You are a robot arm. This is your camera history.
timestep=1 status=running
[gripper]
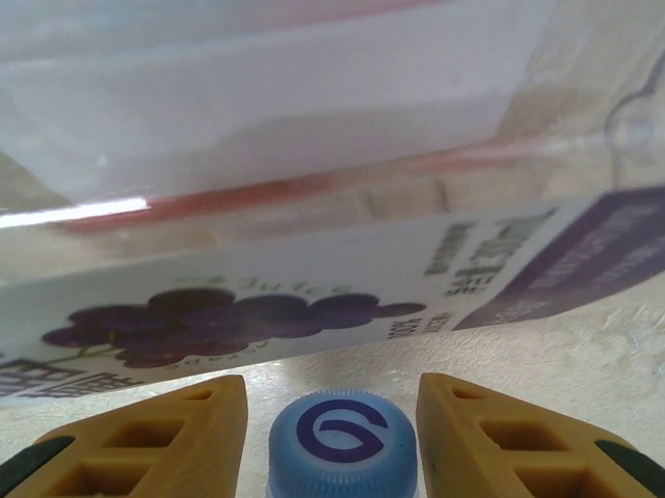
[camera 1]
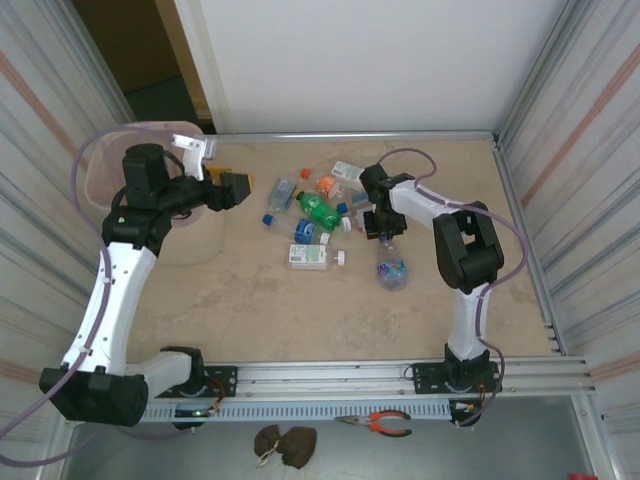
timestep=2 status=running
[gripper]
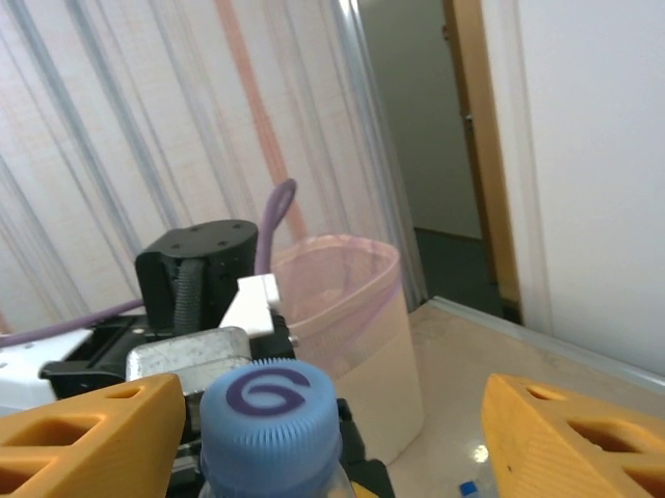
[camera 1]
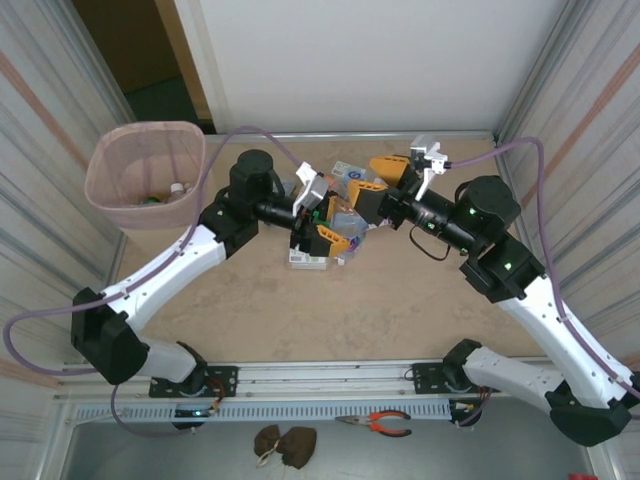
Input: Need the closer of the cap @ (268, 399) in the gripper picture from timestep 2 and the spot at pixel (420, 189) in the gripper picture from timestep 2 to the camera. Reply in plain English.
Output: The cap @ (268, 399) in the gripper picture from timestep 2, I think.
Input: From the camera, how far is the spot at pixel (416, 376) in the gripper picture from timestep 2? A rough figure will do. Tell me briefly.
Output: It's 25 inches away.
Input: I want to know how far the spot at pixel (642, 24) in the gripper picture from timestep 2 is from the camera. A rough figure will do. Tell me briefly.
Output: Roughly 20 inches from the viewpoint.
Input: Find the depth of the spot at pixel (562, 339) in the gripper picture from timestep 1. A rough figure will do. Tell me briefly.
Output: 4 inches.
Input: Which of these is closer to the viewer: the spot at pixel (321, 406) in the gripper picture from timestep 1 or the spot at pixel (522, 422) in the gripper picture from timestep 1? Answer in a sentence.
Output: The spot at pixel (522, 422) in the gripper picture from timestep 1 is closer to the camera.
